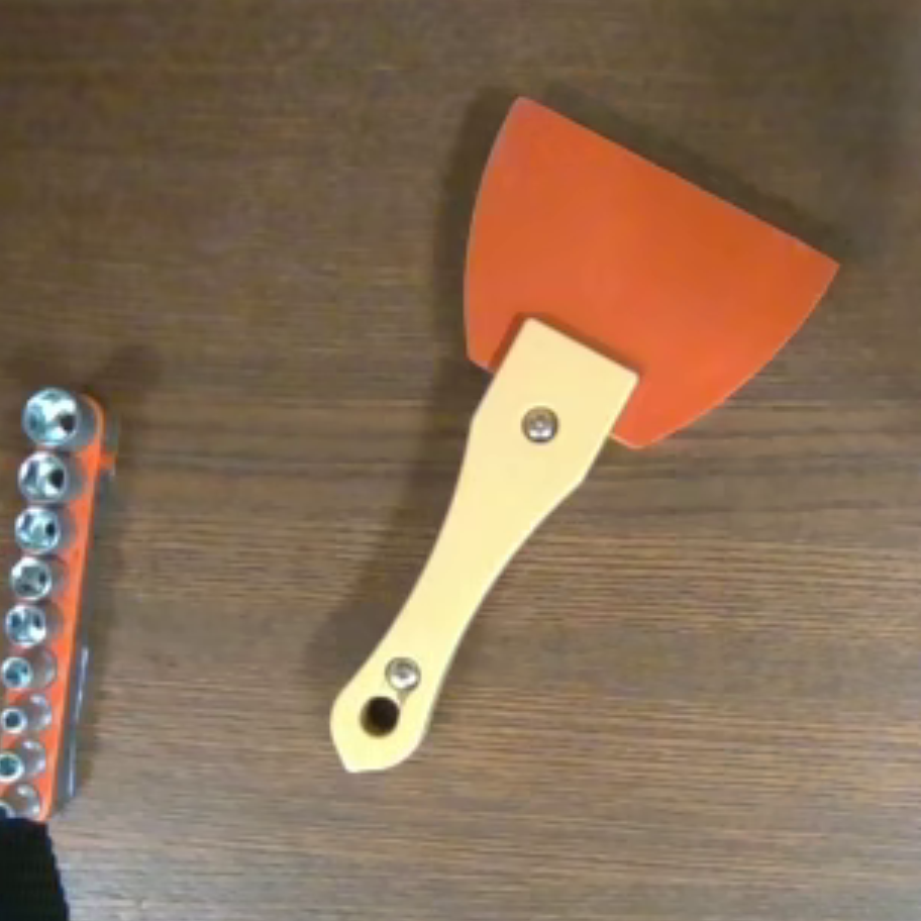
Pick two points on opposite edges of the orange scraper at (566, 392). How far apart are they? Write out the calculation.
Actual span: about 17.8 cm
Opposite edges: (369, 769), (679, 179)
Span in the image = sqrt((679 - 369)^2 + (769 - 179)^2) = 666 px
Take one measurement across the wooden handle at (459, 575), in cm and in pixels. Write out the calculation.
Actual span: about 12.8 cm
Opposite edges: (352, 772), (584, 346)
Span in the image = sqrt((584 - 352)^2 + (772 - 346)^2) = 485 px
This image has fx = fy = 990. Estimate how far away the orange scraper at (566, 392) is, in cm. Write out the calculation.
Depth = focal length * actual span / span in the image = 990 * 17.8 / 666 = 26.5 cm
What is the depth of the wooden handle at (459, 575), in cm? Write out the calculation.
Depth = focal length * actual span / span in the image = 990 * 12.8 / 485 = 26.1 cm
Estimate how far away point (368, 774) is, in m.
0.28
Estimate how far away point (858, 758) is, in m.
0.27
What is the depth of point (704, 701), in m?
0.27
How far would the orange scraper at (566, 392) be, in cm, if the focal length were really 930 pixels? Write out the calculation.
Depth = focal length * actual span / span in the image = 930 * 17.8 / 666 = 24.9 cm
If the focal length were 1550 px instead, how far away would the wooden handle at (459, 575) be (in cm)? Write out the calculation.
Depth = focal length * actual span / span in the image = 1550 * 12.8 / 485 = 40.9 cm
